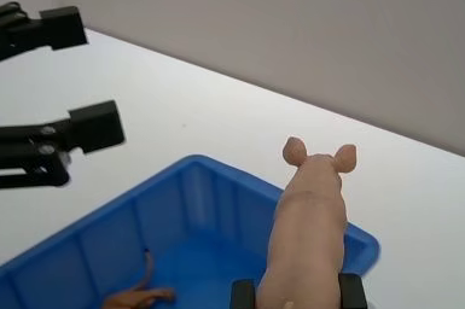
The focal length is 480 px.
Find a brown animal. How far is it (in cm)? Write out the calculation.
Position in the image: (300, 295)
Edge pixels: (268, 254), (342, 263)
Span in pixels = √((342 - 268)² + (263 - 254)²) = 75 px
Real span ≈ 2.6 cm
Depth = focal length × real span / span in pixels = 480 × 2.6 / 75 = 16.6 cm
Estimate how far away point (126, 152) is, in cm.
52.2
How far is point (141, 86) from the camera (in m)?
0.65
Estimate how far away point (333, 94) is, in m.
0.60
